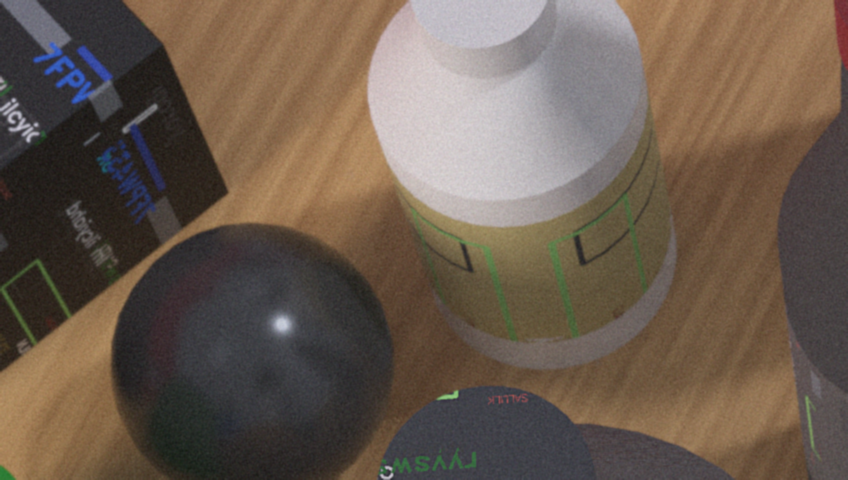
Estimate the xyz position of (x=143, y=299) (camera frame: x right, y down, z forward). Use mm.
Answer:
(-64, 14, 758)

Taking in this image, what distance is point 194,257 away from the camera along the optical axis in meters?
0.756

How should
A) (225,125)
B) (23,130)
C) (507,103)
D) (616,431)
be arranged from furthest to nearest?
(225,125) > (23,130) > (507,103) > (616,431)

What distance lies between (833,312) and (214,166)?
9.03 inches

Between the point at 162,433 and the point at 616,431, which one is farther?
the point at 162,433

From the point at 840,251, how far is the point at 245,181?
0.246m

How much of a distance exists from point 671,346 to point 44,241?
15.3cm

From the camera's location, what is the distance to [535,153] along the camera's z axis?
2.351 ft

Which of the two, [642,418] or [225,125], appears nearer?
[642,418]

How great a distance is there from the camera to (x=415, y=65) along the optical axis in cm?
72.0

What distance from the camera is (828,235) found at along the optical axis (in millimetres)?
626

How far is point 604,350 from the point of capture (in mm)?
796

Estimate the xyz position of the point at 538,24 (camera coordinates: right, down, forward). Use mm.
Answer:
(24, -46, 698)

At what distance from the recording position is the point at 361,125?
0.838 metres

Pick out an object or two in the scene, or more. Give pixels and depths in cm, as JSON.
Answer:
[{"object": "ball", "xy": [252, 358], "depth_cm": 74.1}]

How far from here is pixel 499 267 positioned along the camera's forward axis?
75.2 centimetres

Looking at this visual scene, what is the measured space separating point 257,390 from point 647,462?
24.7cm

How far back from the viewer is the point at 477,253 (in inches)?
29.45
